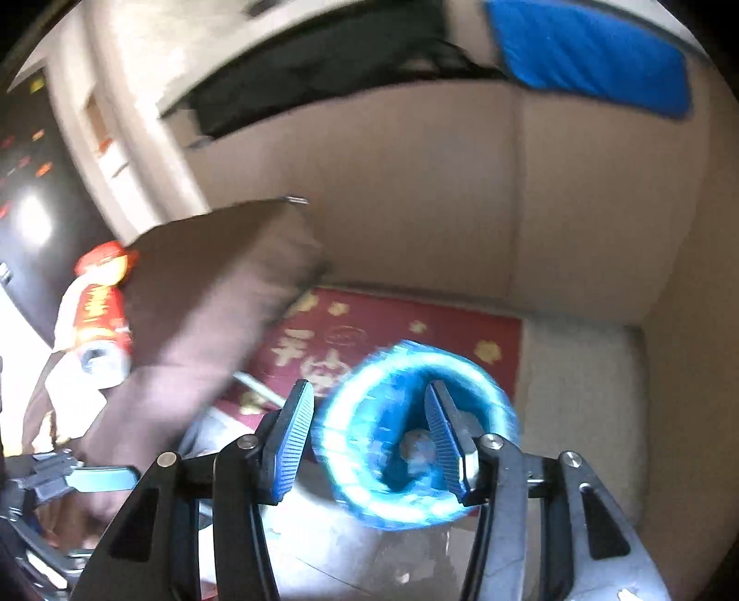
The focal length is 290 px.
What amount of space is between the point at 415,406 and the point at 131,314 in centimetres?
43.9

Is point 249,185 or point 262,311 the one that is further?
point 249,185

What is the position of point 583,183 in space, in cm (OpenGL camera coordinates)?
(37.9, 22.9, -35.4)

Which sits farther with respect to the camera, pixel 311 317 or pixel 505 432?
pixel 311 317

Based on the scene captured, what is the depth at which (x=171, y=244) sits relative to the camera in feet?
1.217

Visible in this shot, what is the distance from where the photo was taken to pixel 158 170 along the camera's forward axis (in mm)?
625

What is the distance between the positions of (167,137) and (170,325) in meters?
0.834

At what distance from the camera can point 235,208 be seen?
375 millimetres

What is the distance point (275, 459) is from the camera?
68 millimetres

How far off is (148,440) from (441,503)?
0.298 m

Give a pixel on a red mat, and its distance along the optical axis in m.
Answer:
(393, 333), 0.803 m

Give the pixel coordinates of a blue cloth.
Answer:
(591, 56)

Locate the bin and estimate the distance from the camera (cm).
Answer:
(351, 481), 30.0 cm

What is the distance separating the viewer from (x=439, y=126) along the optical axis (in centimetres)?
40.9

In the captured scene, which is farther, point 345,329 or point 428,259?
point 345,329

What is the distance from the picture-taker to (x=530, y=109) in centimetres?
30.9

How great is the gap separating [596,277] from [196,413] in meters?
0.721

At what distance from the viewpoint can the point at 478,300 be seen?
0.749m

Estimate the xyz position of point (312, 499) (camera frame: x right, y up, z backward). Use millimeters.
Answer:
(-126, -423, -540)

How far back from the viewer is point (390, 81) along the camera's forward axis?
1.216 ft
